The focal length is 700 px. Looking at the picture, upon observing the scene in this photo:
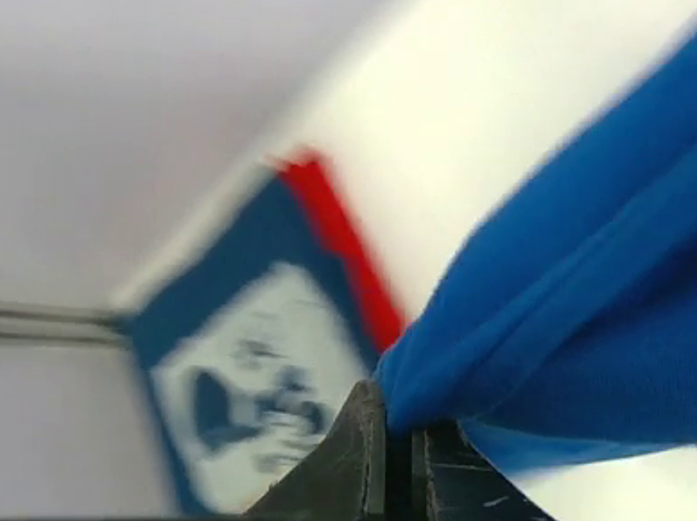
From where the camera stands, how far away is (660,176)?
0.128 meters

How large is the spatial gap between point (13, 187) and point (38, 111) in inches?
3.06

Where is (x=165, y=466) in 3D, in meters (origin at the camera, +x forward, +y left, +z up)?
(0.589, 0.153, -0.173)

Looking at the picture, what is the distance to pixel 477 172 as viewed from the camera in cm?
51.8

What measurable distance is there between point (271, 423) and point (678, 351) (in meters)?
0.449

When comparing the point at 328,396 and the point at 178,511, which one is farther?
the point at 178,511

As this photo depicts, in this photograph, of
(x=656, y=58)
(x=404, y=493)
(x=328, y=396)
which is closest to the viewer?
(x=404, y=493)

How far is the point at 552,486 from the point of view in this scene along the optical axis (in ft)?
1.489

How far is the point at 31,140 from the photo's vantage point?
1.820ft

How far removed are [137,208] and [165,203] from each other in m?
0.028

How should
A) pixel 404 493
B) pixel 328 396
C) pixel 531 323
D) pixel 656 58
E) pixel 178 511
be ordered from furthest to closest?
pixel 178 511
pixel 328 396
pixel 656 58
pixel 531 323
pixel 404 493

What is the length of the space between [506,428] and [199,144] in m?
0.561

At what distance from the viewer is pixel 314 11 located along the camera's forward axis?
58.5 cm

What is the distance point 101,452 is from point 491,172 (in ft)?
1.485

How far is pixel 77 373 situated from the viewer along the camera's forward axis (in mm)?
723

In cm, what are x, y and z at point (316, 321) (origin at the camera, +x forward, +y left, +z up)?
(53.1, 2.4, -4.6)

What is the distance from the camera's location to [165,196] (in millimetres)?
678

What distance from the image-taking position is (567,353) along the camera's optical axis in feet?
0.407

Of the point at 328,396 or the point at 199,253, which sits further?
the point at 199,253

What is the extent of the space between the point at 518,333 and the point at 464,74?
17.64 inches

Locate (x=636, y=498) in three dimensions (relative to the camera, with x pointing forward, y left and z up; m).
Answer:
(0.422, -0.183, -0.151)

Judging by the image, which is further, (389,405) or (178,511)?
(178,511)

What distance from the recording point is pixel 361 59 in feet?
1.951
